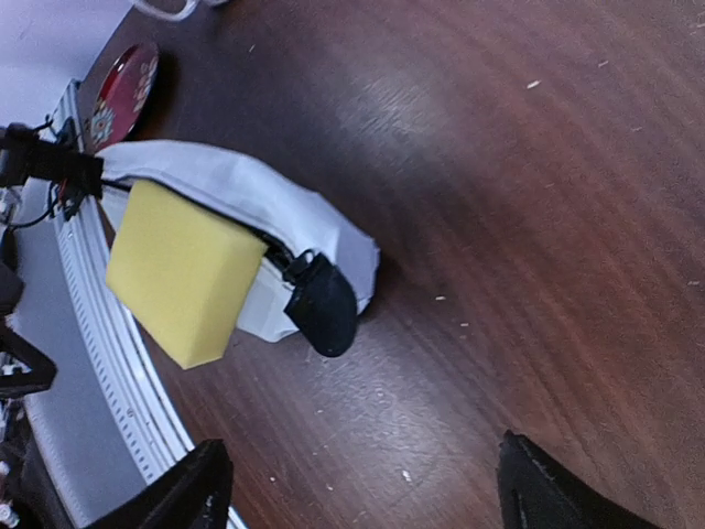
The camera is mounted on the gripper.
If two balls were rolled at equal speed straight from the camera, one to the yellow sponge block at (184, 263) and one to the patterned mug, which object would be hit first, the patterned mug or the yellow sponge block at (184, 263)?
Answer:
the yellow sponge block
If only the right half of the picture were blacked out, would the patterned mug be mostly blacked out too?
Answer:
no
Which way should the gripper move sideways to bump into the yellow sponge block at (184, 263), left or right, from the camera's view?
Answer:
left
Seen from the wrist camera, should the robot steer its gripper left or right to retreat from the patterned mug?
Answer:
right
